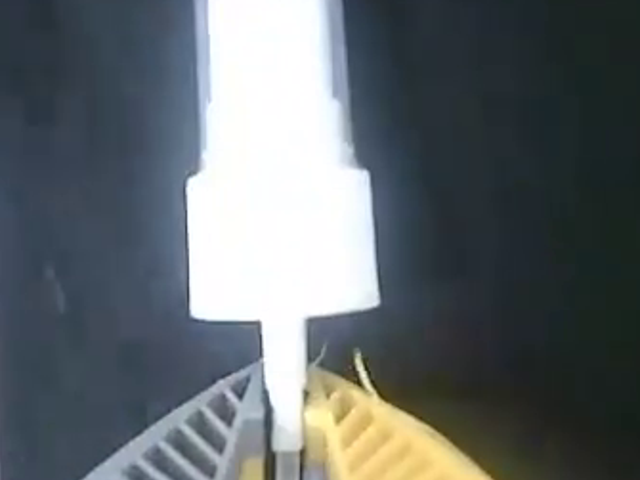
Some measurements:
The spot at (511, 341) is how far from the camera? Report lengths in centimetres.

That's 12.2 centimetres.

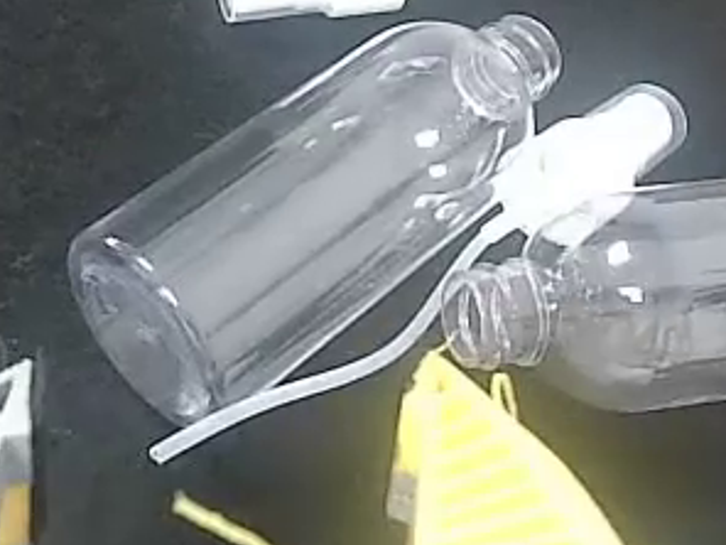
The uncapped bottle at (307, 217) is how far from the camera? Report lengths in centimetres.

That's 19.5 centimetres.

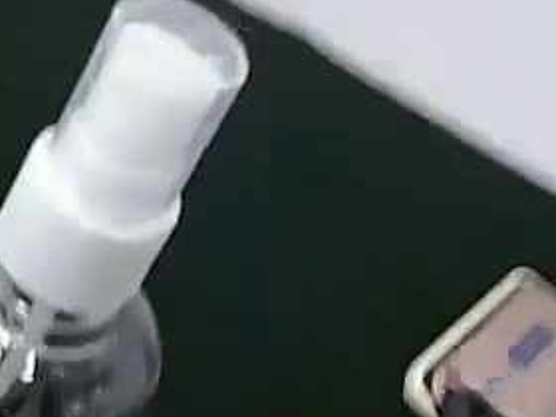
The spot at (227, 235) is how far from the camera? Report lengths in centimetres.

That's 28.9 centimetres.

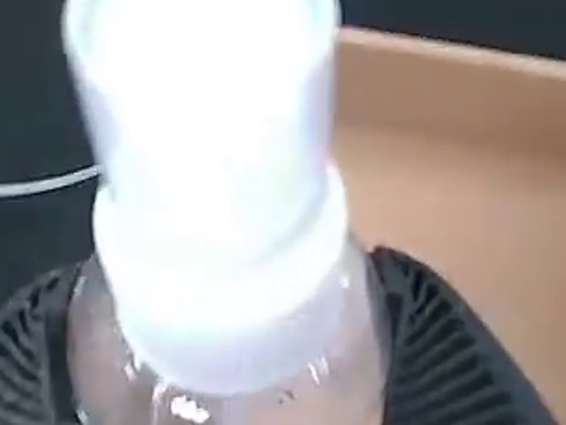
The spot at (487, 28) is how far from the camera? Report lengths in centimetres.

That's 32.2 centimetres.

